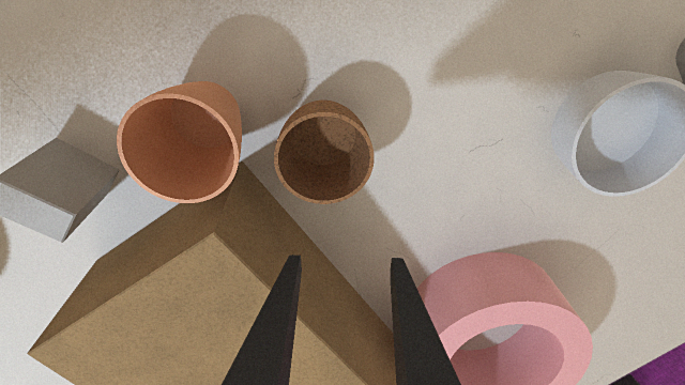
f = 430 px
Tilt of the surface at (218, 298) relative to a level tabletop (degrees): 0 deg
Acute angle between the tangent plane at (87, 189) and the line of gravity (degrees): 0 deg
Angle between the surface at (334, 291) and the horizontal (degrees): 90 deg
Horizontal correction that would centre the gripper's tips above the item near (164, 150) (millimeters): 73 mm
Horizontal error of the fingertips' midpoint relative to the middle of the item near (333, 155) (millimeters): 11 mm
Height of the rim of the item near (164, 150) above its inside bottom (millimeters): 48 mm
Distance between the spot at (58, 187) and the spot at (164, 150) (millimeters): 53 mm
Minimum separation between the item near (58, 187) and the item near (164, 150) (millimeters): 38 mm
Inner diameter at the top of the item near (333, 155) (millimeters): 45 mm
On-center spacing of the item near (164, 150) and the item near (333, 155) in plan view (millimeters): 64 mm
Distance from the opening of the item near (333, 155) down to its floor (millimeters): 35 mm
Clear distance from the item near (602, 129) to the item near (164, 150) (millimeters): 170 mm
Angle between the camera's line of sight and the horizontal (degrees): 62 deg
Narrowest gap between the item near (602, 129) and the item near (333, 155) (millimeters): 106 mm
